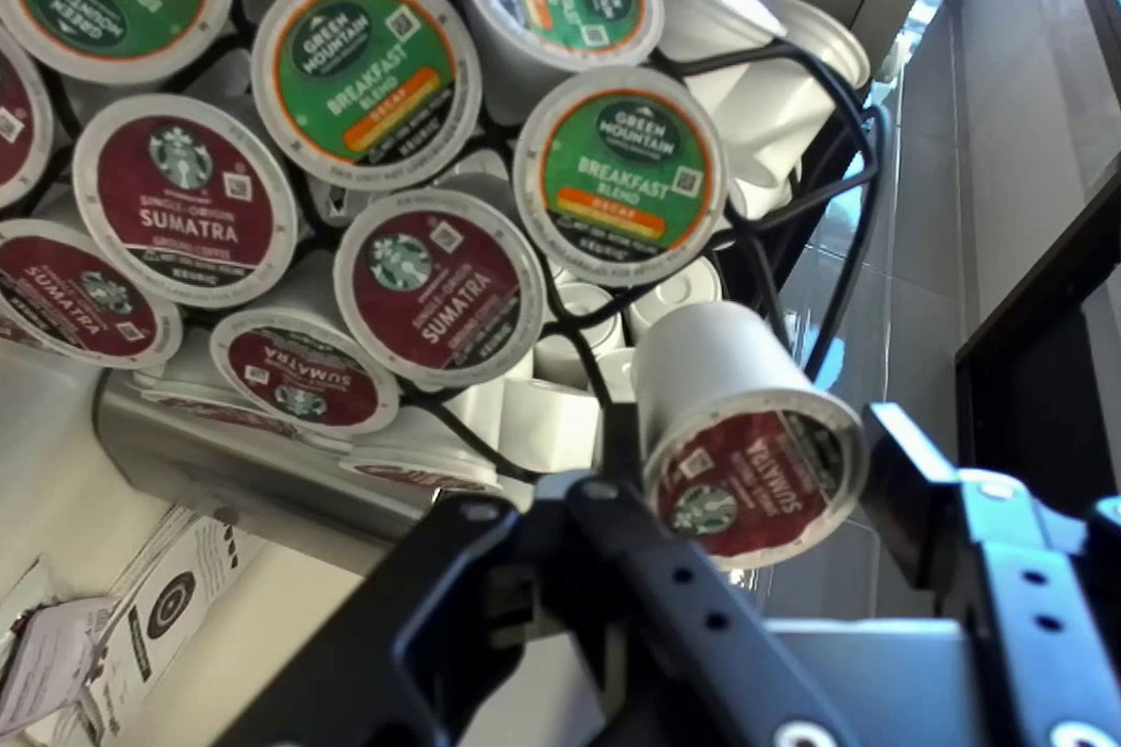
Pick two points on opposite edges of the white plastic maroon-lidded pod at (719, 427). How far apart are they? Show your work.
True span ≈ 6.0 cm
Edges: (638, 345), (826, 535)
Apparent span = √((826 − 638)² + (535 − 345)²) = 267 px
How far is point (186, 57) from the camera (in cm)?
16.9
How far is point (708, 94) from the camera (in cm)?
21.0
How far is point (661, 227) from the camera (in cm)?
17.2
